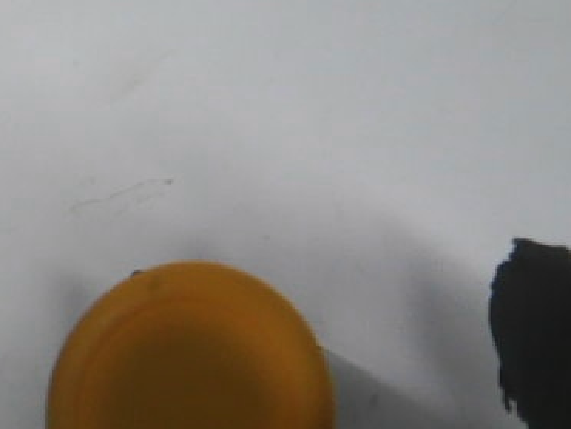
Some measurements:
the spot at <175, 335> camera depth (metres): 0.103
the spot at <226, 347> camera depth (metres): 0.103
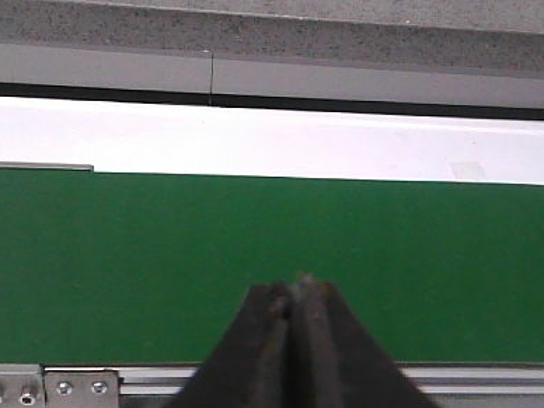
the spot at <178, 34> camera depth (metres): 0.592
the spot at <230, 354> camera depth (metres): 0.094
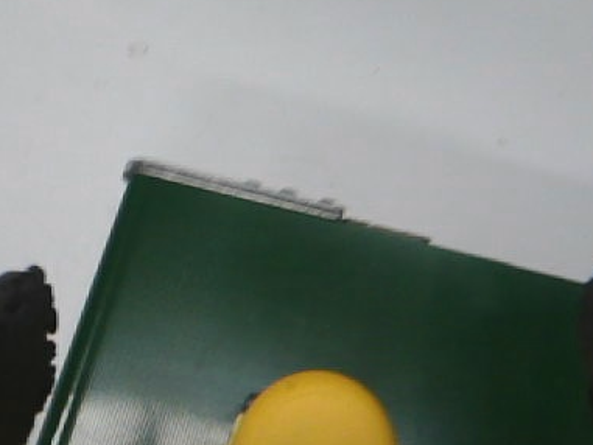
the spot at <313, 311> camera depth (metres): 0.258
the spot at <39, 266> camera depth (metres): 0.318
